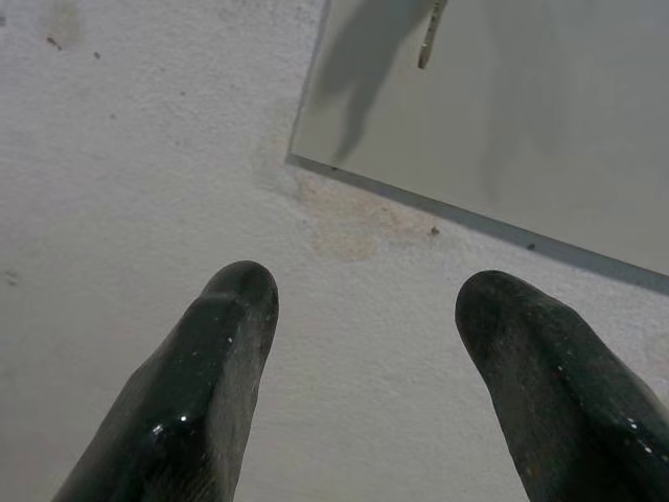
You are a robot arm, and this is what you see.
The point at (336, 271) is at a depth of 262 mm.
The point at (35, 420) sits 390 mm from the camera.
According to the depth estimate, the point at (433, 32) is 194 mm from the camera.
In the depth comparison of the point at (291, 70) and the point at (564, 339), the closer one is the point at (564, 339).
